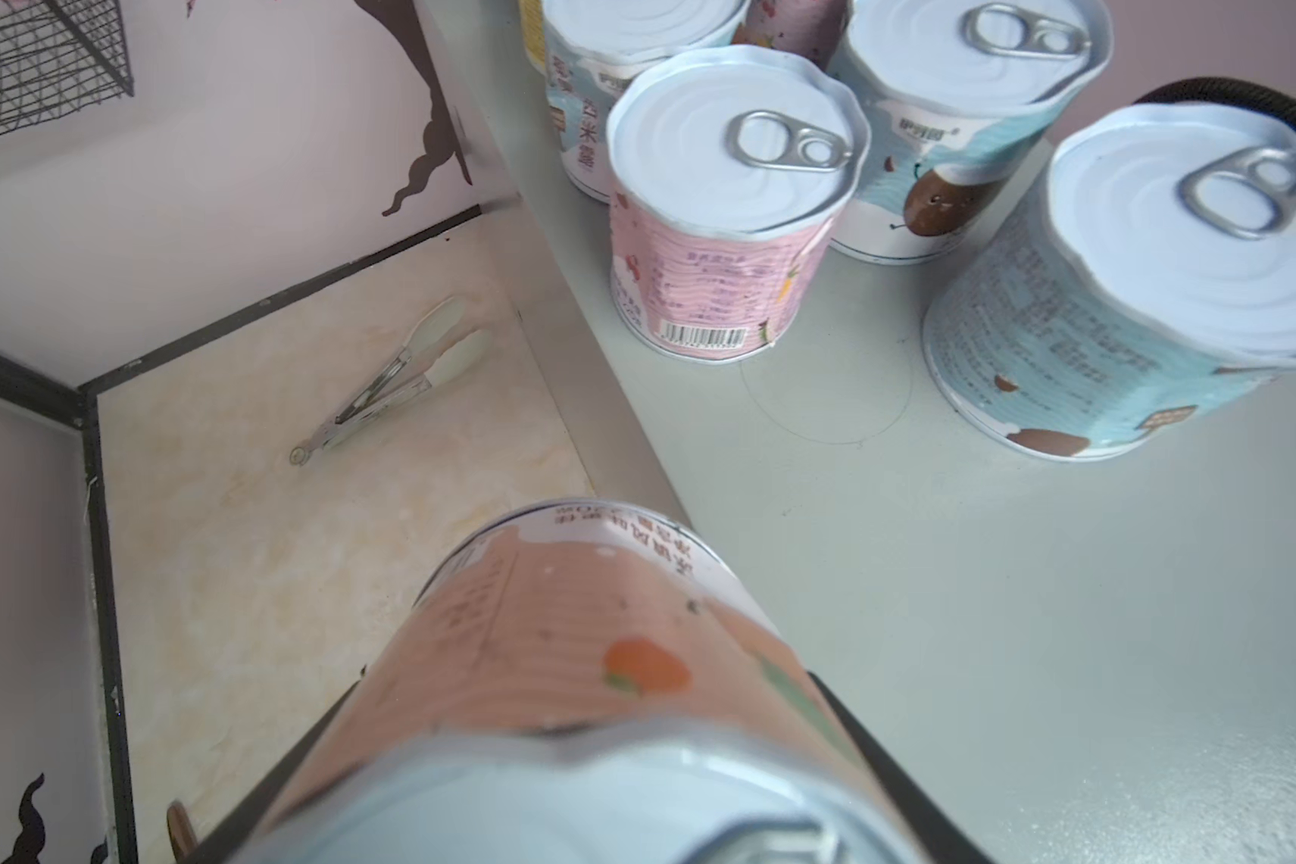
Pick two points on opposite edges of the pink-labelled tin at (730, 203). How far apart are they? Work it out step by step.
True size ≈ 6.9 cm
Edge pixels: (607, 145), (825, 248)
Apparent size = √((825 - 607)² + (248 - 145)²) = 241 px
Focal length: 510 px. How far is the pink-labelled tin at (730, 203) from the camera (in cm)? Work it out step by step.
Depth = focal length · true size / apparent size = 510 · 6.9 / 241 = 14.6 cm
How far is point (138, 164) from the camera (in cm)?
51.0
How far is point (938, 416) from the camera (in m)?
0.175
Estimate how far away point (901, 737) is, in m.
0.141
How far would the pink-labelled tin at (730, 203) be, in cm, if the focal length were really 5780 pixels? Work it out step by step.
Depth = focal length · true size / apparent size = 5780 · 6.9 / 241 = 165.5 cm
